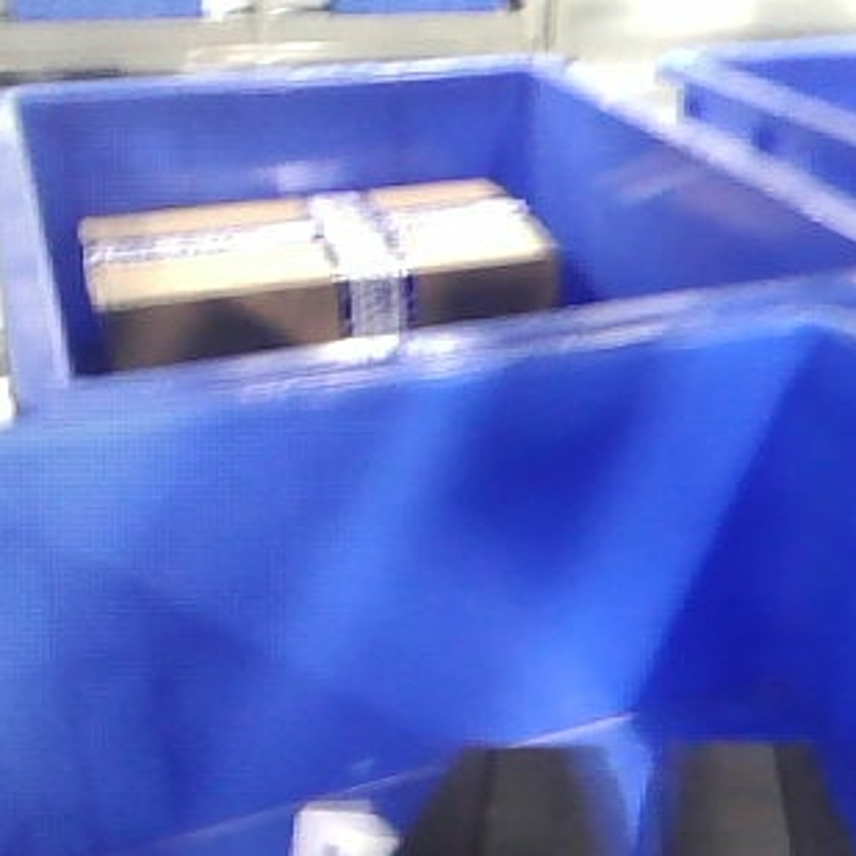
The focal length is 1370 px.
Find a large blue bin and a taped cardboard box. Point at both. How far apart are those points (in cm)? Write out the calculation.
Large blue bin: at (655, 211), depth ≈ 73.6 cm
Taped cardboard box: at (217, 281), depth ≈ 71.8 cm
Gap across the image ≈ 23.3 cm
Depth gap = 73.6 − 71.8 = 1.8 cm
Total distance = √(gap across the image² + depth gap²) = √(23.3² + 1.8²) = 23.4 cm
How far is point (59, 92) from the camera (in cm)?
77.5
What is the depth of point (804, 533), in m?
0.51
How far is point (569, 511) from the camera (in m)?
0.48
